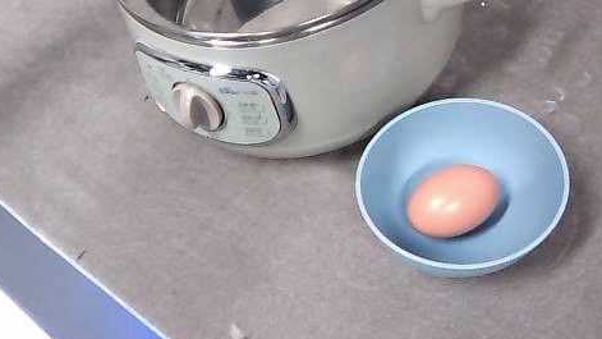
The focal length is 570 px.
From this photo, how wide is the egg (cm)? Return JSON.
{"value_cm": 5.8}
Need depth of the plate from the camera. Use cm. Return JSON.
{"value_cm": 38.5}
